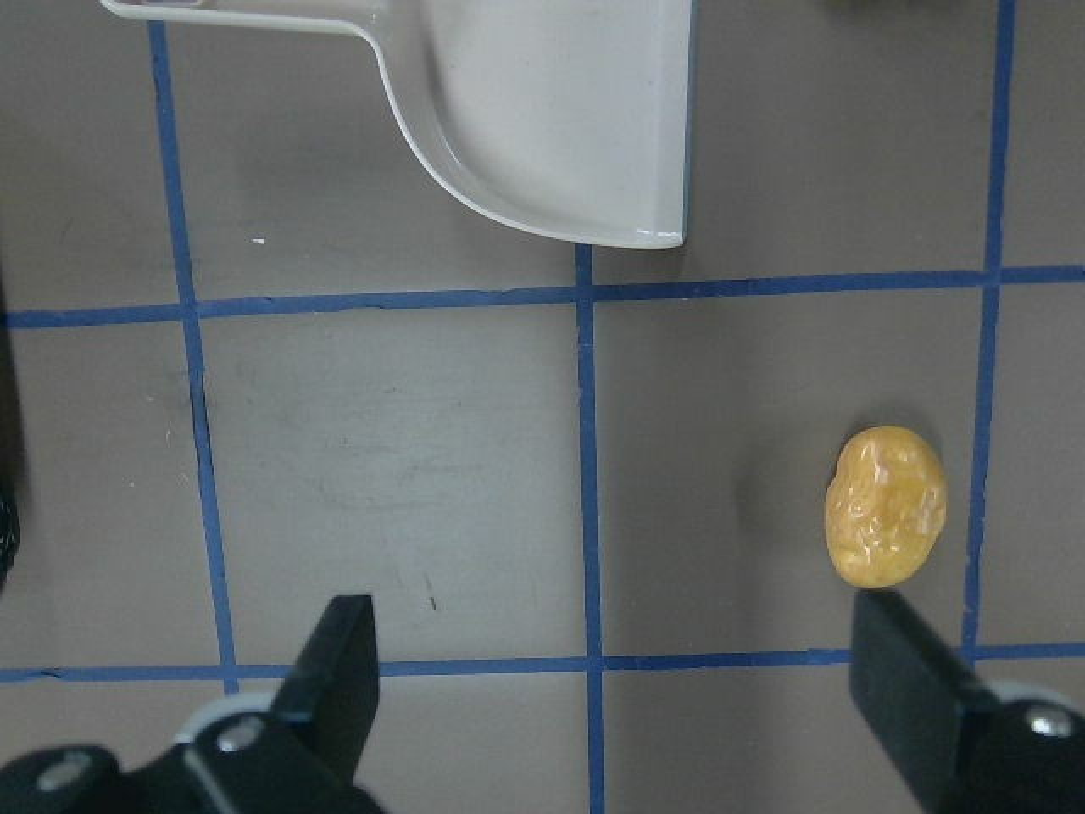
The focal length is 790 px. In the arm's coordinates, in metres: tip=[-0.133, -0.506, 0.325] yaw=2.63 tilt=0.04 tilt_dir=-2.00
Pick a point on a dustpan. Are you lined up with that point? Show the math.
Dustpan: pixel (539, 109)
Going straight down, the gripper lands at: (589, 382)
Gap right in the picture ~ -0.026 m
Gap up in the picture ~ 0.157 m
Picture right, in the arm's axes = (cos(yaw), sin(yaw)) = (cos(2.63), sin(2.63)) = (-0.872, 0.490)
Picture up, in the arm's axes = (-sin(yaw), cos(yaw)) = (-0.490, -0.872)
Move = gap right * picture right + gap up * picture up = -0.026 * (-0.872, 0.490) + 0.157 * (-0.490, -0.872) = (-0.054, -0.150) m
Target = tip + move = (-0.133, -0.506) + (-0.054, -0.150) = (-0.187, -0.656) m
Length of the move = sqrt((-0.054)**2 + (-0.150)**2) = 0.159 m
Lined up (within 0.02 m)? 0.159 >= 0.02, so no
